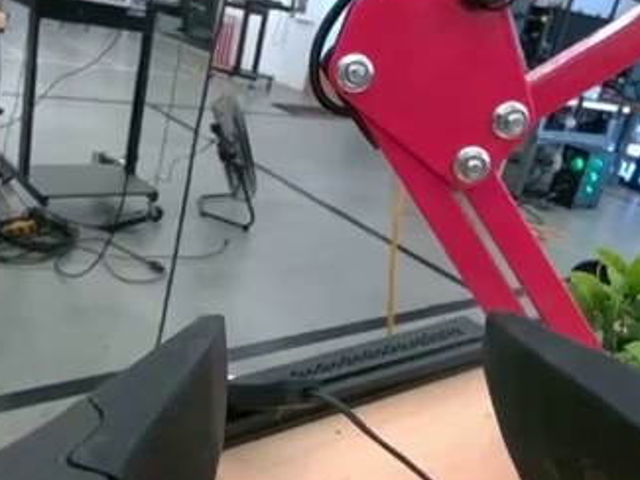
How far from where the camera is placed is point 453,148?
15.6cm

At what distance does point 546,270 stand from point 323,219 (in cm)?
320.6

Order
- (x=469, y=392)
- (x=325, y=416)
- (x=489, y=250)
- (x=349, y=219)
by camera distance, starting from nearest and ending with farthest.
(x=489, y=250) → (x=325, y=416) → (x=469, y=392) → (x=349, y=219)

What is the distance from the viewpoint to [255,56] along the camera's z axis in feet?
16.810

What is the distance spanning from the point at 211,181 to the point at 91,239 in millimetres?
1063

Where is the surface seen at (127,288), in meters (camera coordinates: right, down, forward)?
(-0.680, 0.170, 2.221)

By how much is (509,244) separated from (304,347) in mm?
1981

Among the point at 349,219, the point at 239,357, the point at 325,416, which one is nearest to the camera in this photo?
the point at 325,416

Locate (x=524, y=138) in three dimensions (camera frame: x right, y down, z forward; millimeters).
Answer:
(50, -25, 158)

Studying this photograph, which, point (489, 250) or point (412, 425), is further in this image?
point (412, 425)

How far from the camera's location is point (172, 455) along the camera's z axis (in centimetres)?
7.4

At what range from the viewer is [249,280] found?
2.510 m

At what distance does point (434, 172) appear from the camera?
160mm

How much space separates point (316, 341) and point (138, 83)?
1532 millimetres

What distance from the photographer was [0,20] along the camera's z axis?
1969 millimetres

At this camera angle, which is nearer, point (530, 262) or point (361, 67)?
point (361, 67)

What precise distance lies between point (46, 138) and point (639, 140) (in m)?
4.040

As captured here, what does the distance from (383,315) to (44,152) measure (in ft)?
6.348

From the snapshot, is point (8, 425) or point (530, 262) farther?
point (8, 425)

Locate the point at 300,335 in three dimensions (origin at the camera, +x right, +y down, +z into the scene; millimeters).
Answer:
(-70, 326, 2198)

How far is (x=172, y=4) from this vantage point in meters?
2.531

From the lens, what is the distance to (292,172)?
4.112 meters

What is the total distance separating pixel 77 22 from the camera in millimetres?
2433
